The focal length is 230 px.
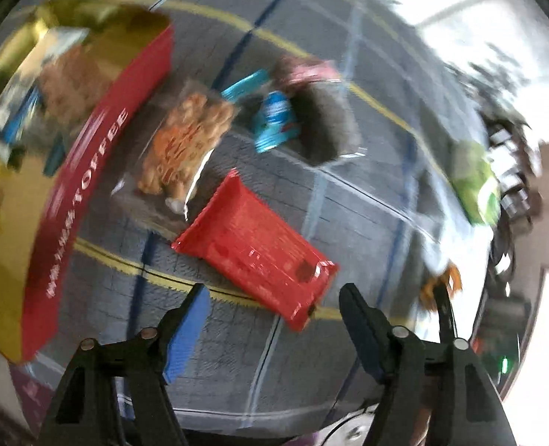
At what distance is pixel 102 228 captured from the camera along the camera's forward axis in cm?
11.6

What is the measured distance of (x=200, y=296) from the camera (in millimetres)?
98

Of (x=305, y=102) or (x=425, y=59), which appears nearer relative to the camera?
(x=305, y=102)

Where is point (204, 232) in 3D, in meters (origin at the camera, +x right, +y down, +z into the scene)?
(-0.042, 0.006, 0.132)

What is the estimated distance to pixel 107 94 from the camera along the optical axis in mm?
74

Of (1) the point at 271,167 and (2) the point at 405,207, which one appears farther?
(2) the point at 405,207

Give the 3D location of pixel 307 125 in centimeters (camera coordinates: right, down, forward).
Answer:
(2.4, -7.1, 15.6)

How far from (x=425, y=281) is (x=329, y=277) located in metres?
0.175

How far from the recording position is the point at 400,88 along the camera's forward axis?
23.4 centimetres

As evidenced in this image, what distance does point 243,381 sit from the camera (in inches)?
5.95

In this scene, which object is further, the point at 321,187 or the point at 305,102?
the point at 321,187

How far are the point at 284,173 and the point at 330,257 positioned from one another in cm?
7.7

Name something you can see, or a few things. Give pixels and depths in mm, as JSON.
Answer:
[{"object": "flat red wrapper", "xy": [255, 250], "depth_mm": 143}]

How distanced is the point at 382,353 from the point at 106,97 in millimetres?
158

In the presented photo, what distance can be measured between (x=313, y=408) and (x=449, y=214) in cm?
32.0

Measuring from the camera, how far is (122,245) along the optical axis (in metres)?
0.122

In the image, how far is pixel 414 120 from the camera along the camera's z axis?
0.242 m

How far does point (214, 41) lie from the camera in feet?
0.470
